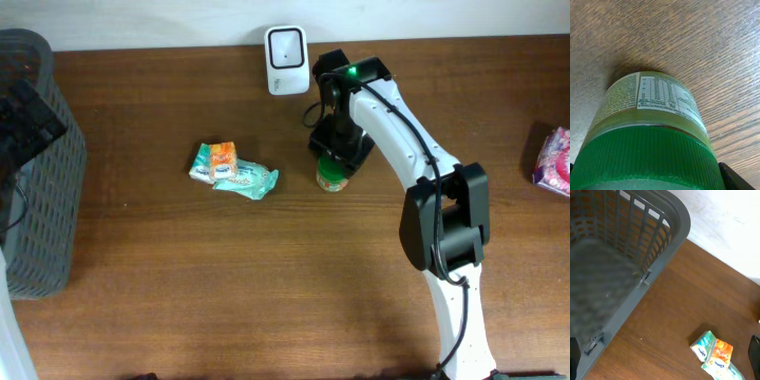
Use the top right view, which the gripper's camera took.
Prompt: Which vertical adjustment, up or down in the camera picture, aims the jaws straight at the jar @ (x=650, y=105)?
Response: up

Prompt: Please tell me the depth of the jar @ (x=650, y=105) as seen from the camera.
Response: 8.8 cm

